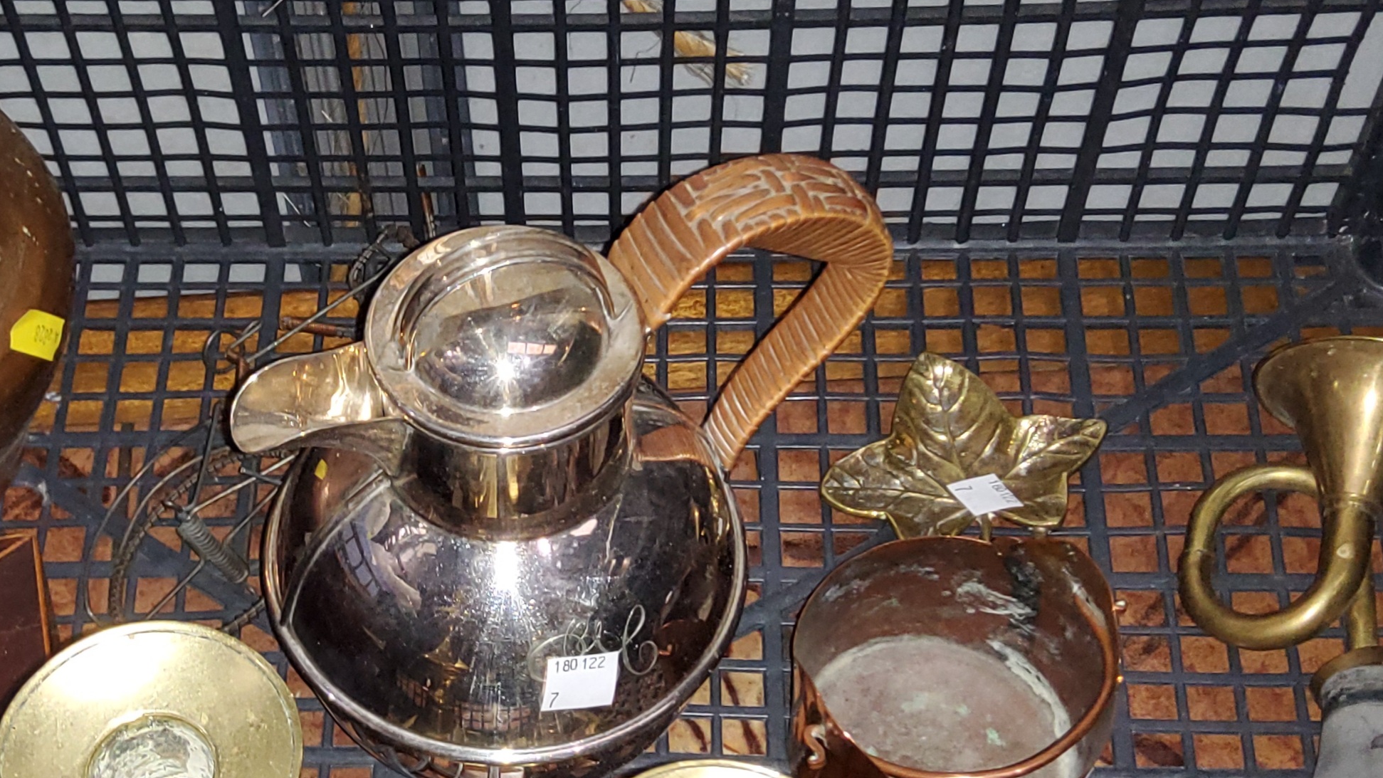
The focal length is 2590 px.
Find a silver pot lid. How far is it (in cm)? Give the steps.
Pixel: (502, 334)
Endpoints: (364, 337), (638, 334)
Apparent span = √((638 − 364)² + (337 − 334)²) = 274 px
Physical span ≈ 8.7 cm
Depth = focal length × physical span ÷ apparent span = 2590 × 8.7 ÷ 274 = 82.2 cm
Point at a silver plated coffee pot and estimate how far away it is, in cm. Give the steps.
Pixel: (535, 481)
Endpoints: (342, 725), (796, 155)
Apparent span = √((796 − 342)² + (725 − 155)²) = 729 px
Physical span ≈ 24.7 cm
Depth = focal length × physical span ÷ apparent span = 2590 × 24.7 ÷ 729 = 87.8 cm
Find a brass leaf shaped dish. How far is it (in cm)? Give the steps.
Pixel: (956, 454)
Endpoints: (823, 476), (1100, 445)
Apparent span = √((1100 − 823)² + (476 − 445)²) = 279 px
Physical span ≈ 11.1 cm
Depth = focal length × physical span ÷ apparent span = 2590 × 11.1 ÷ 279 = 103.0 cm
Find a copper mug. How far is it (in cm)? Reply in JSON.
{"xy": [954, 697], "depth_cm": 98.6}
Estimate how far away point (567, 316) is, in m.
0.818
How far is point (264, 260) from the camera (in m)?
1.147
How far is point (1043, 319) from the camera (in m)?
1.113
